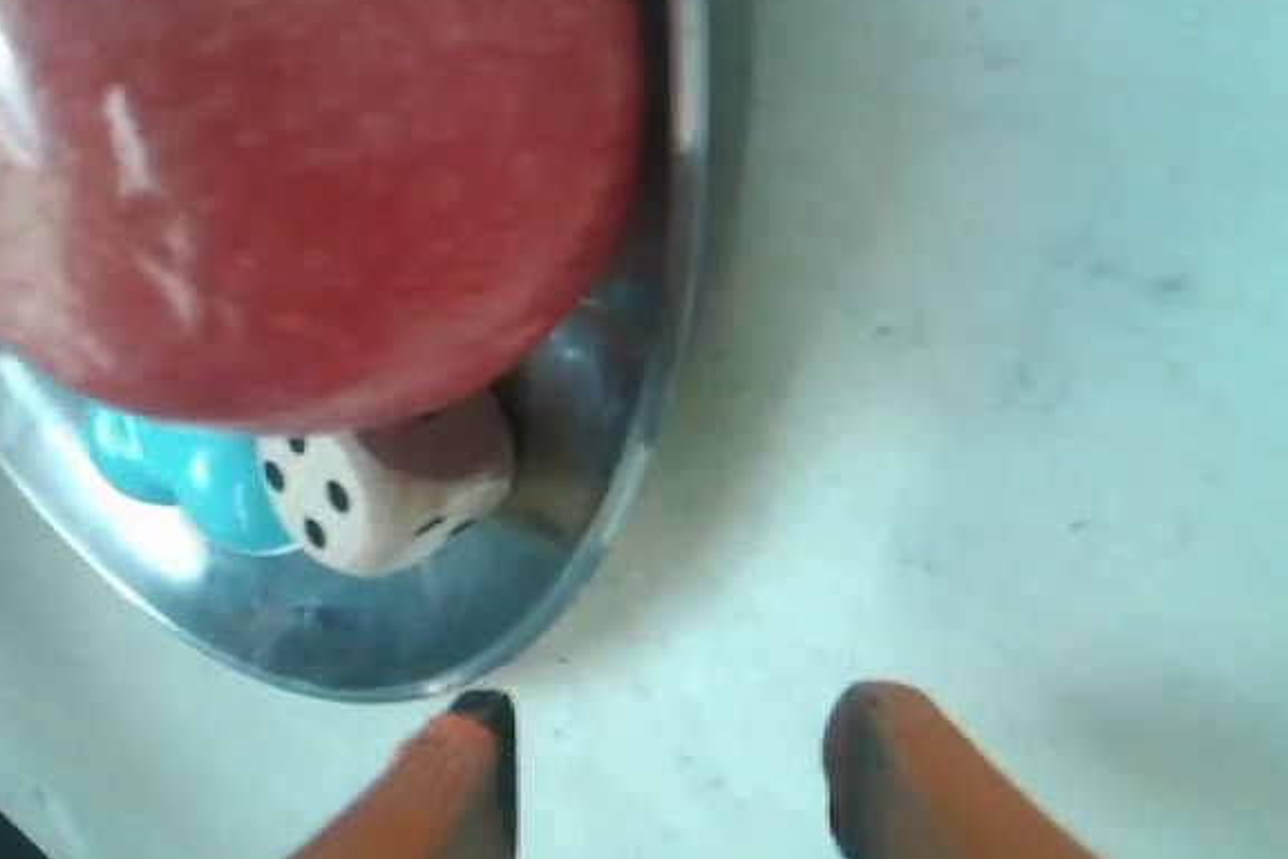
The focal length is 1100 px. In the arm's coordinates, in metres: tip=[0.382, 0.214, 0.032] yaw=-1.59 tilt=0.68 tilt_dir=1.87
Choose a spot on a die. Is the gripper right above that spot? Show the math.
Die: pixel (372, 502)
Spot straight below the gripper: (885, 580)
Gap right in the picture ≈ -0.068 m
Gap up in the picture ≈ 0.001 m
Picture right, in the arm's axes = (cos(yaw), sin(yaw)) = (cos(-1.59), sin(-1.59)) = (-0.019, -1.000)
Picture up, in the arm's axes = (-sin(yaw), cos(yaw)) = (1.000, -0.019)
Move = gap right × picture right + gap up × picture up = -0.068 × (-0.019, -1.000) + 0.001 × (1.000, -0.019) = (0.002, 0.068) m
Goal = tip + move = (0.382, 0.214) + (0.002, 0.068) = (0.384, 0.282) m
Length of the move = √(0.002² + 0.068²) = 0.068 m
Lined up (within 0.02 m)? 0.068 ≥ 0.02, so no
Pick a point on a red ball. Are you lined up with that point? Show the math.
Red ball: pixel (298, 209)
Spot straight below the gripper: (885, 580)
Gap right in the picture ≈ -0.036 m
Gap up in the picture ≈ 0.057 m
Picture right, in the arm's axes = (cos(yaw), sin(yaw)) = (cos(-1.59), sin(-1.59)) = (-0.019, -1.000)
Picture up, in the arm's axes = (-sin(yaw), cos(yaw)) = (1.000, -0.019)
Move = gap right × picture right + gap up × picture up = -0.036 × (-0.019, -1.000) + 0.057 × (1.000, -0.019) = (0.058, 0.035) m
Goal = tip + move = (0.382, 0.214) + (0.058, 0.035) = (0.440, 0.249) m
Length of the move = √(0.058² + 0.035²) = 0.068 m
Lined up (within 0.02 m)? 0.068 ≥ 0.02, so no
